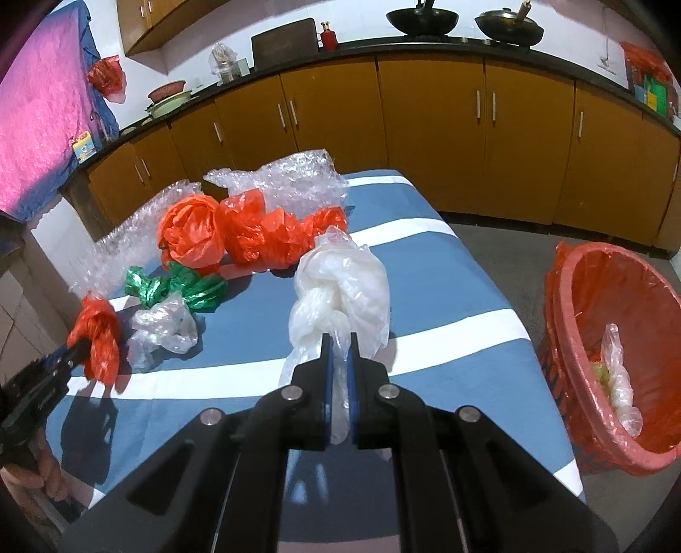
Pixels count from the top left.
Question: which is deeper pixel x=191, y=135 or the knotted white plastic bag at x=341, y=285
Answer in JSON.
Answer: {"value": "pixel x=191, y=135"}

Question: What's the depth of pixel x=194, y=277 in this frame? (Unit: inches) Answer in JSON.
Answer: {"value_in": 8.7}

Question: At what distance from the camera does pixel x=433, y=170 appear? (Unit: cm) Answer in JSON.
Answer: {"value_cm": 91.6}

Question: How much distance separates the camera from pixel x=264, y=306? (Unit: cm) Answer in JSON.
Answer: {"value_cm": 22.2}

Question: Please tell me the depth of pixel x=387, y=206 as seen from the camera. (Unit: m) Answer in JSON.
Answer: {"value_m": 0.294}

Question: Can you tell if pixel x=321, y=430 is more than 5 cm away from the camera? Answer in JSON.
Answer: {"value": true}

